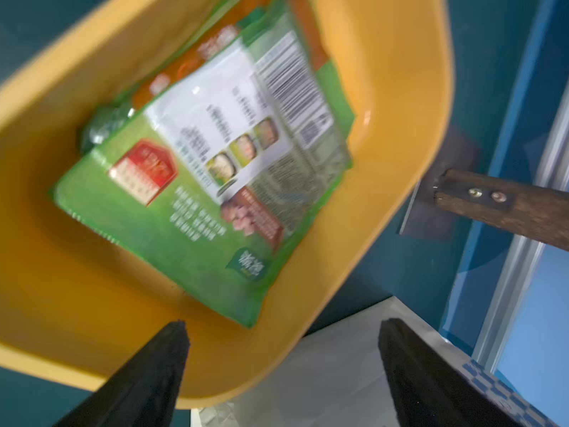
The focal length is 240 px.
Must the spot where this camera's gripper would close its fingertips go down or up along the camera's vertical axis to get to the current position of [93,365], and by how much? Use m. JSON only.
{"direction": "down", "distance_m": 0.021}

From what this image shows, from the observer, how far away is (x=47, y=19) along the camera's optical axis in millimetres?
100

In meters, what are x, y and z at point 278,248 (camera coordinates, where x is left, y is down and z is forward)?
(0.005, 0.025, 0.190)

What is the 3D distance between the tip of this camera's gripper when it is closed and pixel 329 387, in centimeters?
15.2

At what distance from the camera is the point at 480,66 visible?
0.308m

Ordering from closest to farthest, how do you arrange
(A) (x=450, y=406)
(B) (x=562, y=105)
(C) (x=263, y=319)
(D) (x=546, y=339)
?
(A) (x=450, y=406) → (C) (x=263, y=319) → (B) (x=562, y=105) → (D) (x=546, y=339)

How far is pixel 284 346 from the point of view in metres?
0.164

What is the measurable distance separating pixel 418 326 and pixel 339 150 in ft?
0.771

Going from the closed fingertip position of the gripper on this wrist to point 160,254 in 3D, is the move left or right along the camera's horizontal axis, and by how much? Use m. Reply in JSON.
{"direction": "left", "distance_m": 0.071}

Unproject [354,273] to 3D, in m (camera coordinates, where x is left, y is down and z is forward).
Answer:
(-0.081, 0.064, 0.284)

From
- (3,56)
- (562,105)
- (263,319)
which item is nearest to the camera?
(3,56)

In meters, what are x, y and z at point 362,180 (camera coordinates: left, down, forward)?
(-0.067, -0.027, 0.206)

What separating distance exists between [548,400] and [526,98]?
451mm

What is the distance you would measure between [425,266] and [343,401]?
25.3 cm

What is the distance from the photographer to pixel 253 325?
0.613 feet

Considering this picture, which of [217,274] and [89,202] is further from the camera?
[217,274]

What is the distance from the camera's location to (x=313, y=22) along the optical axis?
162mm

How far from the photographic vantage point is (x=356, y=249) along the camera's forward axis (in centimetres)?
17.8

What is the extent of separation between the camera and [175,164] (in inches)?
5.01

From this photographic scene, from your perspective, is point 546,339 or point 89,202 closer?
point 89,202

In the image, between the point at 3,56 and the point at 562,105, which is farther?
the point at 562,105

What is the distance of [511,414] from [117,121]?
0.353 m

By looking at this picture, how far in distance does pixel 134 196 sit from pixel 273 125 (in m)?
0.088

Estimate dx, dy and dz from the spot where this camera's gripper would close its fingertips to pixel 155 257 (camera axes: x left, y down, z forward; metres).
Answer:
(0.074, -0.023, 0.042)

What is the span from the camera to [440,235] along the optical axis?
37.3cm

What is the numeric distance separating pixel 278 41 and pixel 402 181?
4.98 inches

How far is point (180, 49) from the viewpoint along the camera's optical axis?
0.124 m
